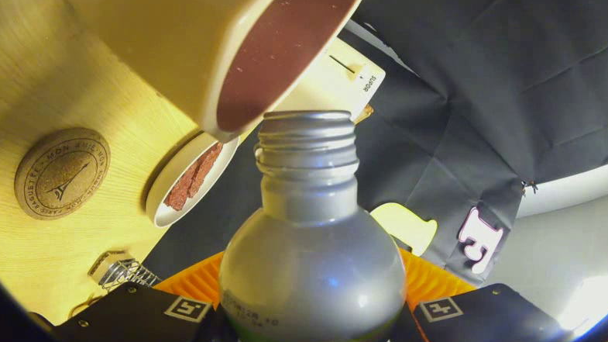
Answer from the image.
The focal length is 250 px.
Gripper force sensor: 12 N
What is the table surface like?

It is a light, yellowish wood-look surface.

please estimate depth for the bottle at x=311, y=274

Roughly 6.9 centimetres

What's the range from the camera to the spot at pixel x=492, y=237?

Roughly 96.6 centimetres

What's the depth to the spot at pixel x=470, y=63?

Roughly 76.5 centimetres

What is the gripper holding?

A silver metal bottle with a threaded neck.

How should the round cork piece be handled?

Grip it gently by its edges so the cork doesn't get dented or chipped.

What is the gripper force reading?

The gripper force sensor reads 12 N.

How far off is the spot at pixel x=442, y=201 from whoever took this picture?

Roughly 86.9 centimetres

